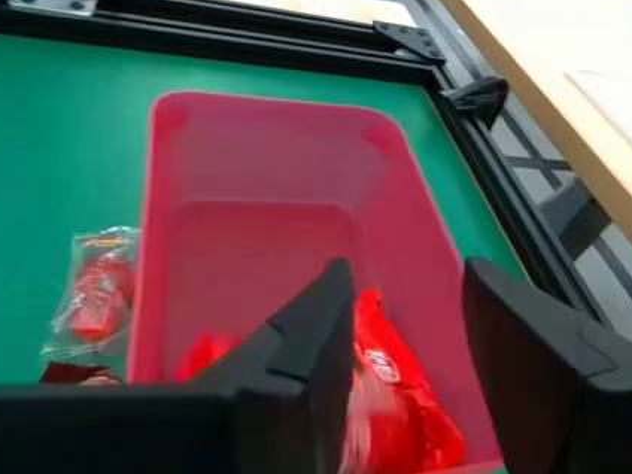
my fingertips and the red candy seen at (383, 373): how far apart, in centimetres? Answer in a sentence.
The red candy seen at (383, 373) lies roughly 11.1 cm from the fingertips.
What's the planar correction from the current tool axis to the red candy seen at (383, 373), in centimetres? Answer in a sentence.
To center the red candy seen at (383, 373) on the tool axis, the gripper moves 0.1 cm to the right and 8.4 cm down.
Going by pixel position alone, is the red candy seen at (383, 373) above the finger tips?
No.
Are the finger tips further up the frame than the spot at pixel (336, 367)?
Yes.
